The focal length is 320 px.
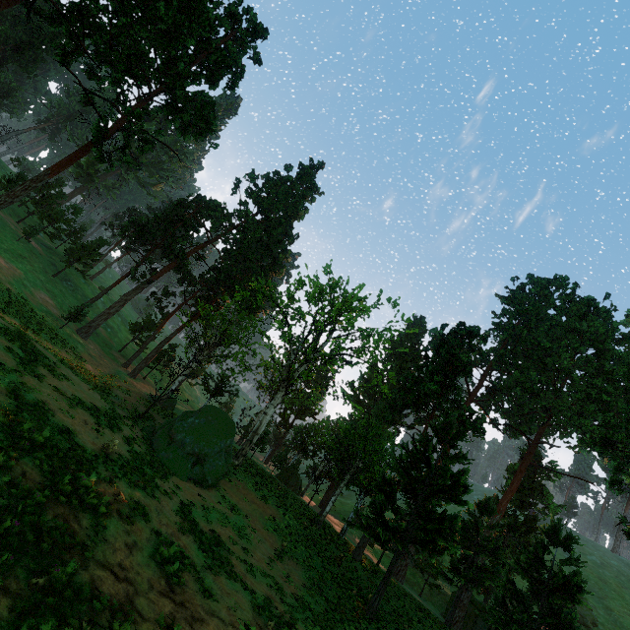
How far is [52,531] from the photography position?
8352 mm

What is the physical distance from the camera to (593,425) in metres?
34.1

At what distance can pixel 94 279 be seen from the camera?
219 feet

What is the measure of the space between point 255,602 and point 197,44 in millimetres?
43040

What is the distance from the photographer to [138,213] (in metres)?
62.3

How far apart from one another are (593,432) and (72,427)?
1826 inches

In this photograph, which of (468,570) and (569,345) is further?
(569,345)

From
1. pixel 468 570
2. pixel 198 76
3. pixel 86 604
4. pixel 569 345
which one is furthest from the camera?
pixel 569 345

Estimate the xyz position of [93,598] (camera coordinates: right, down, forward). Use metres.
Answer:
(-5.41, 6.92, 7.67)

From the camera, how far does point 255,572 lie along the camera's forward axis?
16.2m

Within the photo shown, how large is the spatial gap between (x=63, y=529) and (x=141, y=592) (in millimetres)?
2888

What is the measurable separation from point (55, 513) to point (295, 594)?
14.1 metres

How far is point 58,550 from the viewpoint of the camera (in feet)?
26.6

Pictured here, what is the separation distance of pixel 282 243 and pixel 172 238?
14702 millimetres

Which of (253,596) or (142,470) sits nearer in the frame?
(253,596)

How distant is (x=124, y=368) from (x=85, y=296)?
17.4m

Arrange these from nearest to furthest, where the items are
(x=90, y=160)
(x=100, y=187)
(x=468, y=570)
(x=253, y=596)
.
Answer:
(x=253, y=596) → (x=468, y=570) → (x=90, y=160) → (x=100, y=187)

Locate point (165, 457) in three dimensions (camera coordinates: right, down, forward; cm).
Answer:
(-1023, 976, 2161)

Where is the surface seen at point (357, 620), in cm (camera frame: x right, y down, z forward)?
(248, 1772, 1827)

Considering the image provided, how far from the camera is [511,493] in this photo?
38.8 meters

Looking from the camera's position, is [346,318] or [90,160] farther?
[90,160]

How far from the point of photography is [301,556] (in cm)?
2138

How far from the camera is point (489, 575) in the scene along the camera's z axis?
27125 mm
